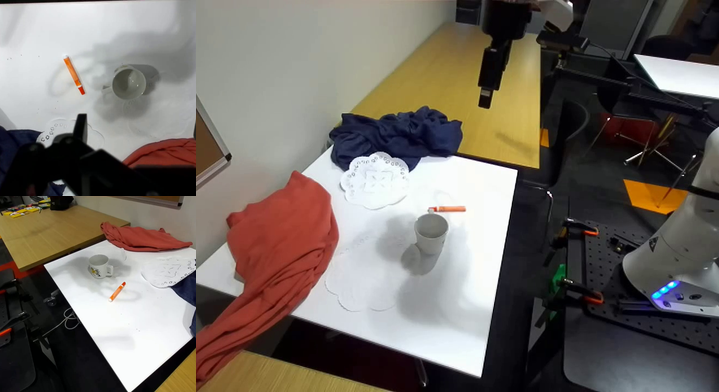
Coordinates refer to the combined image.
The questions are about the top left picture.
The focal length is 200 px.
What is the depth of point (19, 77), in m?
0.62
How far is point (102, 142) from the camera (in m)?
0.73
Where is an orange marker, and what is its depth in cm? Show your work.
Pixel: (74, 74)
Edge pixels: (65, 57), (84, 94)
Apparent size = √((84 − 65)² + (94 − 57)²) = 42 px
True size ≈ 12.9 cm
Distance from the camera = focal length × true size / apparent size = 200 × 12.9 / 42 = 61.4 cm
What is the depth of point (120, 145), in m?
0.73
